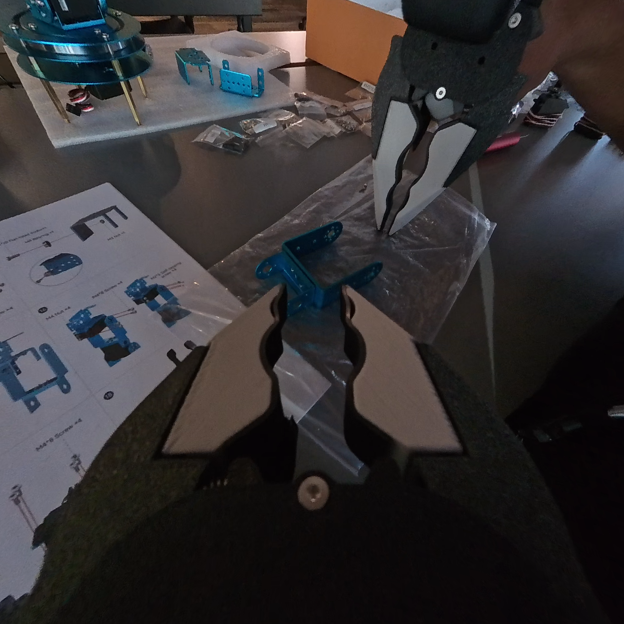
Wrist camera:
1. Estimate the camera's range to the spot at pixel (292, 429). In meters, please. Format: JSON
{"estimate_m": 0.169}
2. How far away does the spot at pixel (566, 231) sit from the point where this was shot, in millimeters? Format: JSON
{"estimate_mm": 305}
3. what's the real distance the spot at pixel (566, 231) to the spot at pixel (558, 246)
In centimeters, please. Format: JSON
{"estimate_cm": 3.4}
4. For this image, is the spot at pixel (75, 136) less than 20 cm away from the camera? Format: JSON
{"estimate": false}
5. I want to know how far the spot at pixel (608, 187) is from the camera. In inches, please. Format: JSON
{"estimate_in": 14.5}
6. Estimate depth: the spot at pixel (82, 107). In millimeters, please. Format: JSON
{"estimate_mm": 317}
